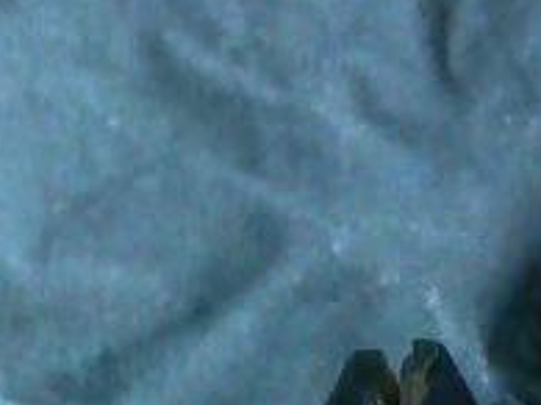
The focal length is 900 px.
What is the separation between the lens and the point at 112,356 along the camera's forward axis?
0.509 feet

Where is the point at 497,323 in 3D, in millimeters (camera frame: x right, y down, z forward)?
(28, 15, 111)

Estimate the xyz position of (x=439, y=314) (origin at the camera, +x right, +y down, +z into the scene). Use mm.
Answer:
(22, 14, 117)

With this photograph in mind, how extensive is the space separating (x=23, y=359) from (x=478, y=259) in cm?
9.0

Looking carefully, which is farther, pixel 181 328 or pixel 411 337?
pixel 181 328

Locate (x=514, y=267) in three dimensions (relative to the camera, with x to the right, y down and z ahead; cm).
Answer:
(3.0, 0.8, 11.0)

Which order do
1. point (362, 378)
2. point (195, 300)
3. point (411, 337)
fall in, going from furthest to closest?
1. point (195, 300)
2. point (411, 337)
3. point (362, 378)

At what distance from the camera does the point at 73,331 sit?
6.32 inches

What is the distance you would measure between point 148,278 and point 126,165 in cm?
1.9

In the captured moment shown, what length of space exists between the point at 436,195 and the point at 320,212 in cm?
1.9

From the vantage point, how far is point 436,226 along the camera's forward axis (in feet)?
0.384

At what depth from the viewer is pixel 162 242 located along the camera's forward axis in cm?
14.9

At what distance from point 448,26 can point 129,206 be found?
6.5 centimetres

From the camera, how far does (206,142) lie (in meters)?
0.143

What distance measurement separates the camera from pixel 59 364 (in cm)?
16.2

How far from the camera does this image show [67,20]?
0.162 m

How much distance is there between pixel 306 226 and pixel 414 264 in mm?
19

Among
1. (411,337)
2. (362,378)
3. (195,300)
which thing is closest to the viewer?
(362,378)

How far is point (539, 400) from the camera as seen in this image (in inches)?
4.25

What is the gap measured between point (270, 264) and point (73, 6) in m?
0.061

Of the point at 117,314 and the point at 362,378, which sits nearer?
the point at 362,378

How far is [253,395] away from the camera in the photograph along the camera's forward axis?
0.456ft

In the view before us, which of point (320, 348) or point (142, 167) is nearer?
point (320, 348)
